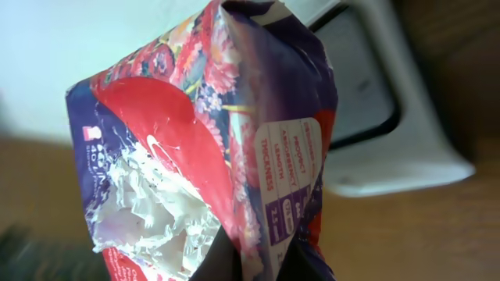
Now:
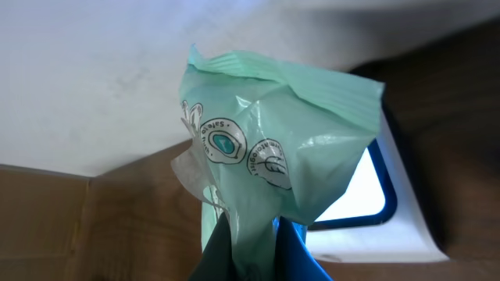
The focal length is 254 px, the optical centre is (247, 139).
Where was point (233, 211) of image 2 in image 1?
moved
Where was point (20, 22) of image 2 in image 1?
out of view
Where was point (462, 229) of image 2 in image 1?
[498, 143]
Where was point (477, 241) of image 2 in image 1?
out of view
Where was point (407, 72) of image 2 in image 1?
out of view
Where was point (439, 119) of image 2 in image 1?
[478, 29]
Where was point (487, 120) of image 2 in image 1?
out of view
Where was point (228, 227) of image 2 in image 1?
on the gripper
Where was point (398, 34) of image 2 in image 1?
out of view
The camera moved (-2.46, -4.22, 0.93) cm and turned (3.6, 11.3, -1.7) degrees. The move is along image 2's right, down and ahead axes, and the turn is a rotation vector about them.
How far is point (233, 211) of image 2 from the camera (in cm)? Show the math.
Same point in image 1: it moved, so can't triangulate
Depth ≈ 7.7 cm
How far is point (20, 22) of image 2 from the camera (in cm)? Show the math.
Same point in image 1: out of view, so can't triangulate
Depth ≈ 18.9 cm
